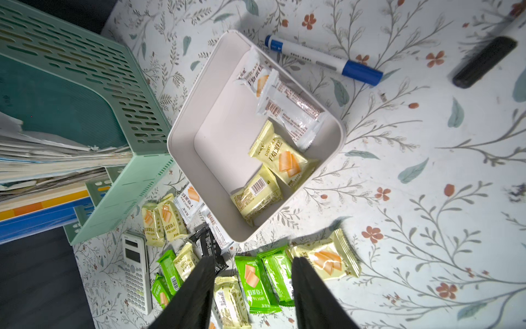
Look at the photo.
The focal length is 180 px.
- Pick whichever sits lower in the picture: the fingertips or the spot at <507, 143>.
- The fingertips
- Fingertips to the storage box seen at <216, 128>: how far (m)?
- 0.238 m
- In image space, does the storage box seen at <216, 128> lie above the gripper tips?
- Yes
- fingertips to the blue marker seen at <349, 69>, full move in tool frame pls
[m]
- Right 0.101 m / up 0.082 m / forward 0.158 m
